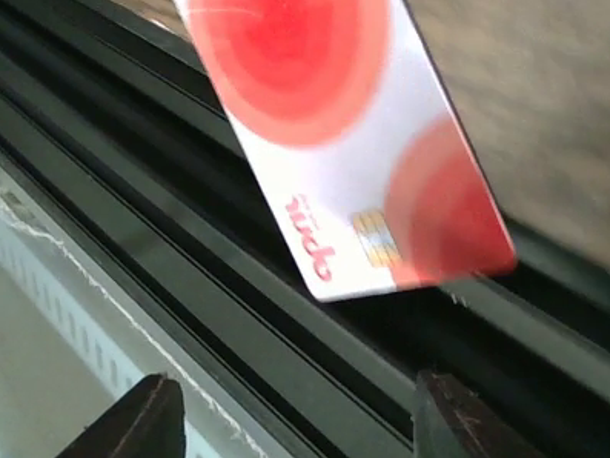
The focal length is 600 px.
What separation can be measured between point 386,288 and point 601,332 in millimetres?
40

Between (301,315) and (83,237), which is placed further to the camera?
(83,237)

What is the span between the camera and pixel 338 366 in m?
0.144

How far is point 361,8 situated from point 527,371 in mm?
71

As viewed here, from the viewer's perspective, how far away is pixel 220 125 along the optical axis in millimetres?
148

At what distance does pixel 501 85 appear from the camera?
0.089 metres

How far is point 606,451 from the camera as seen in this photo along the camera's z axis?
103 millimetres

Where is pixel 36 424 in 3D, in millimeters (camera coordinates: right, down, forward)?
(-180, 131, 402)

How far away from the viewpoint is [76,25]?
0.173 meters

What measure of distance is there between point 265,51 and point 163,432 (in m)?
0.073

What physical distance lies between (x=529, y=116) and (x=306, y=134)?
4.6cm

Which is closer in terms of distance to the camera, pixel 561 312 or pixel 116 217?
pixel 561 312

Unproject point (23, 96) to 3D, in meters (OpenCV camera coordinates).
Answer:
(-0.102, -0.048, 0.212)

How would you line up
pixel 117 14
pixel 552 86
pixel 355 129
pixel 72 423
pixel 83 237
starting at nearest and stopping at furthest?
pixel 552 86 → pixel 355 129 → pixel 117 14 → pixel 83 237 → pixel 72 423

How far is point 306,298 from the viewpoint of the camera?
140mm

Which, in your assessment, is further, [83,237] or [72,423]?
[72,423]

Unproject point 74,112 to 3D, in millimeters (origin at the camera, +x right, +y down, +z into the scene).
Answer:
(-74, -37, 189)

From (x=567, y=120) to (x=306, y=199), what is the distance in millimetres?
58

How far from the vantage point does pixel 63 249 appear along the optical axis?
236mm

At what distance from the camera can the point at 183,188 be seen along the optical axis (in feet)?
0.540

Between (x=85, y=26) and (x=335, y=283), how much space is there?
0.107 metres

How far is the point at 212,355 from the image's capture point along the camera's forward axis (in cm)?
18.5

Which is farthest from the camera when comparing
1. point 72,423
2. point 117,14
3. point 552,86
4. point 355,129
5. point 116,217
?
point 72,423
